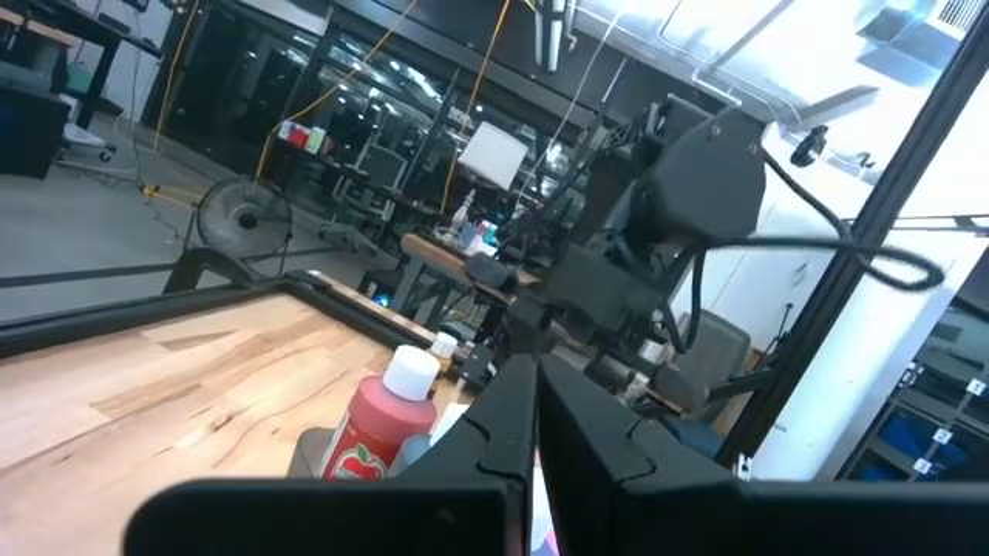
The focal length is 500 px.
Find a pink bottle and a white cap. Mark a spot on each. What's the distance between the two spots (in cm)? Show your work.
Pink bottle: at (390, 416), depth ~ 26.3 cm
White cap: at (413, 368), depth ~ 27.6 cm
Difference in the image plane ~ 2.5 cm
Depth difference = 27.6 - 26.3 = 1.3 cm
Total distance = sqrt(difference in the image plane**2 + depth difference**2) = sqrt(2.5**2 + 1.3**2) = 2.8 cm
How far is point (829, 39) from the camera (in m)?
2.754
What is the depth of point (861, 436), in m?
3.155
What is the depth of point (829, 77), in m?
3.043
